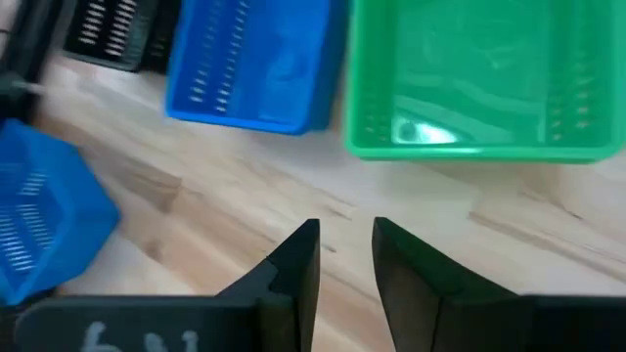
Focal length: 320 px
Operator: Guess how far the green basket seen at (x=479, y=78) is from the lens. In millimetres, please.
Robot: 208 millimetres
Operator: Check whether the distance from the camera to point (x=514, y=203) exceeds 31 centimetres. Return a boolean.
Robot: False
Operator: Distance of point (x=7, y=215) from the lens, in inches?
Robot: 14.1 inches
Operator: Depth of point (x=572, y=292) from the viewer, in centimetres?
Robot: 17.8 centimetres
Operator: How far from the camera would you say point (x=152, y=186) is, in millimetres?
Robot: 313 millimetres
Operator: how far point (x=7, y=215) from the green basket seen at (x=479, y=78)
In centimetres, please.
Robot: 49.7 centimetres
